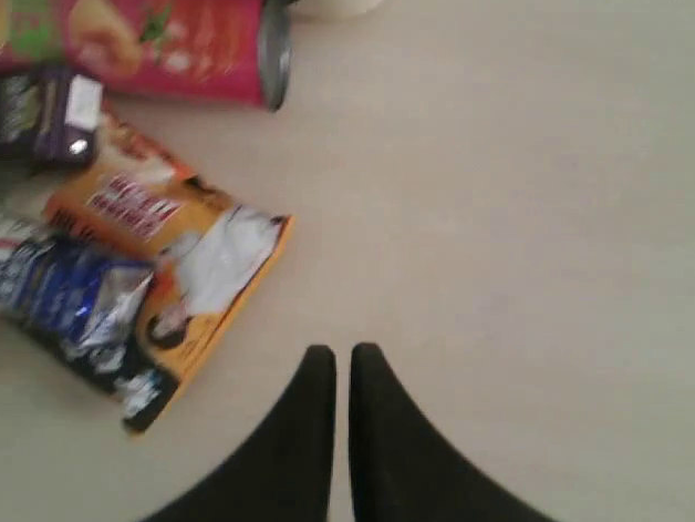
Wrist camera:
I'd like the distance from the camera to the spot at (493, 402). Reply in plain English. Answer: 0.308 m.
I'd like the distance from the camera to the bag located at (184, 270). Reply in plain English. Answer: 0.290 m.
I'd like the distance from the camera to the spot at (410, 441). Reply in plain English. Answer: 0.080 m.
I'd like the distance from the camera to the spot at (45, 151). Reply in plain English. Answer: 0.276 m.
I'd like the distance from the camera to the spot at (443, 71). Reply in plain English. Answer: 0.331 m.
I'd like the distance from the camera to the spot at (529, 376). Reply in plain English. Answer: 0.307 m.
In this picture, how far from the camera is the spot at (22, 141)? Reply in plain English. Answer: The depth is 0.275 m.
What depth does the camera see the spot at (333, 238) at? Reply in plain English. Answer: 0.326 m from the camera.
